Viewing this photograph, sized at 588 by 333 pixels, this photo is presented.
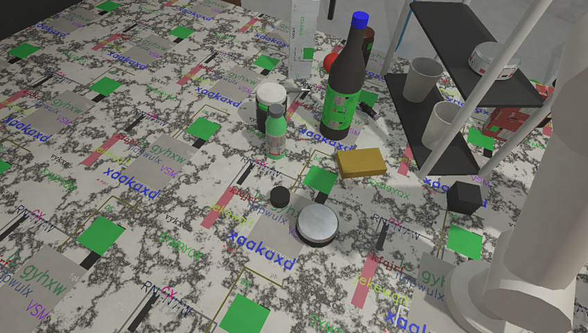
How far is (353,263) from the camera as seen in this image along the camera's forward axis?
1.916 feet

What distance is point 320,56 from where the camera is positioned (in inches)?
38.78

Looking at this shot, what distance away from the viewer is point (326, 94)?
2.255ft

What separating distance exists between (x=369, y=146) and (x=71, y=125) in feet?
2.432

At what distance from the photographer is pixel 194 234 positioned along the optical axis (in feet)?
1.972

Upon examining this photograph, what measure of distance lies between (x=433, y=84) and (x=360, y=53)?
1.030 feet

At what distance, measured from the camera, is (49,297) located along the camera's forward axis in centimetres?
51.8

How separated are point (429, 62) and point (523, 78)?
27.6 cm

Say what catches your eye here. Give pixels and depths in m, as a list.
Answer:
- box (360,163): 0.701 m
- cup (419,81): 0.801 m
- battery (369,111): 0.821 m
- can (317,225): 0.589 m

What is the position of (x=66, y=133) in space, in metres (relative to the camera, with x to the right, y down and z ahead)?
(-0.550, -0.080, 0.733)

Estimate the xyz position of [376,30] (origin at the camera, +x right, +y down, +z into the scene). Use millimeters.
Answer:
(674, -1102, 2468)

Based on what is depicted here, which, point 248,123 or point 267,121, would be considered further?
point 248,123

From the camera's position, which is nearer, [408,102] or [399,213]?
[399,213]

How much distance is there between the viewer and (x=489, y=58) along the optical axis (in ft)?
1.866

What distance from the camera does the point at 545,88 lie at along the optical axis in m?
0.694

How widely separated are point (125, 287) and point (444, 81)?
990 millimetres

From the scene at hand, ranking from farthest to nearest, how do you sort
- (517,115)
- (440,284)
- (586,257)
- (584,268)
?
(517,115)
(584,268)
(440,284)
(586,257)

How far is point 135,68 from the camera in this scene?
0.895m
